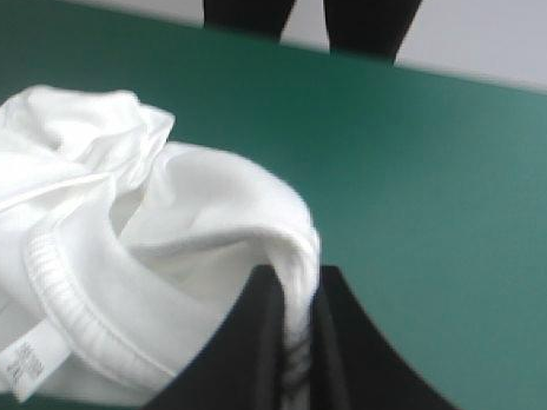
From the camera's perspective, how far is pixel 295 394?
0.113m

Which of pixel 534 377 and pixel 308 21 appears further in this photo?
pixel 308 21

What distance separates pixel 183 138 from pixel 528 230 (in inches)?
14.23

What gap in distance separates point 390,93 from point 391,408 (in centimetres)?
60.9

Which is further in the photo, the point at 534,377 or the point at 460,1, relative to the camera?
the point at 460,1

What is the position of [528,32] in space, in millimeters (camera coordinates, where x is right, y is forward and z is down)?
(712, 1582, -482)

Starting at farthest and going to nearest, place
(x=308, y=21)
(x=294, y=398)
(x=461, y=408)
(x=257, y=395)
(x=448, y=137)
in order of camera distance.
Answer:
(x=308, y=21) > (x=448, y=137) > (x=461, y=408) > (x=294, y=398) > (x=257, y=395)

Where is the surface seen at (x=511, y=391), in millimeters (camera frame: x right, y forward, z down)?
(195, 493, 153)

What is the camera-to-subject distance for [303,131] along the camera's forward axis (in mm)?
627

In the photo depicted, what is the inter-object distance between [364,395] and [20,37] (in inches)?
29.03

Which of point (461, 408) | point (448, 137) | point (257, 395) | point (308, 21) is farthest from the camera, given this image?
point (308, 21)

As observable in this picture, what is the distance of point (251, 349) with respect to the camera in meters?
0.088

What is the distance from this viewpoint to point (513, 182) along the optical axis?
59.0 centimetres

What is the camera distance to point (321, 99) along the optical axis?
0.648m

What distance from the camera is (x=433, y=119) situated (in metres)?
0.631

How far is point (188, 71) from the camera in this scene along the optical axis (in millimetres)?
671

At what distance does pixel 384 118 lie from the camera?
633 millimetres

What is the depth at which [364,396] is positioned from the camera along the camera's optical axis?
0.076 meters

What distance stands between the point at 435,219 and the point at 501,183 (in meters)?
0.084

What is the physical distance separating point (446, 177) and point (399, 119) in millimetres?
85

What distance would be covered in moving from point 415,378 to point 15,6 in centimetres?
78.3

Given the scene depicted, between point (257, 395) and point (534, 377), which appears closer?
point (257, 395)

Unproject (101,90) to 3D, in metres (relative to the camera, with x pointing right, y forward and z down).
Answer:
(-0.194, 0.660, -0.131)
